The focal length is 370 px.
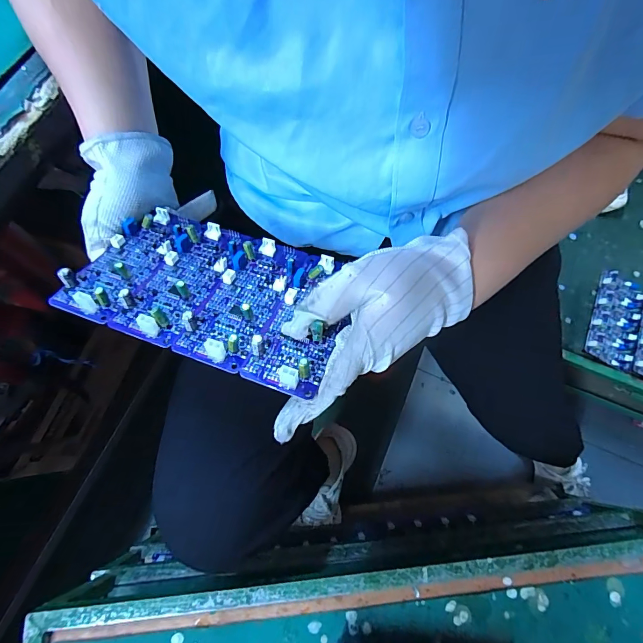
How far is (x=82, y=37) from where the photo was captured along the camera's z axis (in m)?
0.29

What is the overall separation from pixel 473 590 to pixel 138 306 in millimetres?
502

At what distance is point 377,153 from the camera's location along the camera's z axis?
236 mm

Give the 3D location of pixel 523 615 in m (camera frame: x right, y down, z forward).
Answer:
(0.246, 0.359, 0.449)

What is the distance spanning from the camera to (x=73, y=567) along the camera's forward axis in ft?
2.47

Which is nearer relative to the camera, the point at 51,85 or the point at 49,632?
the point at 51,85

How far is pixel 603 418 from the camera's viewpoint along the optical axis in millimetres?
1082

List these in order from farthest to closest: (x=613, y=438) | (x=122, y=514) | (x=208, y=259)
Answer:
(x=613, y=438) > (x=122, y=514) > (x=208, y=259)

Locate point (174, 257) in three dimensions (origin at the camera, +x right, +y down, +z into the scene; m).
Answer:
(-0.108, -0.047, 0.271)

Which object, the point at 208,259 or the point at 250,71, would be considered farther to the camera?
the point at 208,259

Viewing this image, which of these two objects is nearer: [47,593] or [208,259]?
[208,259]

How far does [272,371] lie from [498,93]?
202 millimetres

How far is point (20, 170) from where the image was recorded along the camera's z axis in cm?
35.1

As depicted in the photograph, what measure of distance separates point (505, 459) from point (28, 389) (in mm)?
1094

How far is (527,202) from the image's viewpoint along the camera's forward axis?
257 mm

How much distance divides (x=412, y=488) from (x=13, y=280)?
955 millimetres

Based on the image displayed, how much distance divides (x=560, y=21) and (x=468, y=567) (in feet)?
1.72

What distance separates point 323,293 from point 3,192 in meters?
0.34

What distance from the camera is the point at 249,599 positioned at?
1.408 ft

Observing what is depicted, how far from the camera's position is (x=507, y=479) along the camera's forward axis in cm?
94.0

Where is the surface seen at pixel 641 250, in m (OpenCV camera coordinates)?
(0.768, -0.170, 0.880)

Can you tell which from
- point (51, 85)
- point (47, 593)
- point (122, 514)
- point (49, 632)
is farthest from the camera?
point (122, 514)

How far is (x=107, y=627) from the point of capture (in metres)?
0.42
